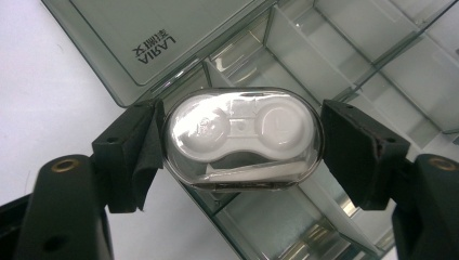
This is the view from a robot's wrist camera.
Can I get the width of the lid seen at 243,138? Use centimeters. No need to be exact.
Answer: 4 centimeters
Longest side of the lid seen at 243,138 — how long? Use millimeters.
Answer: 59 millimeters
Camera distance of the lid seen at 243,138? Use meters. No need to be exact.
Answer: 0.08 meters
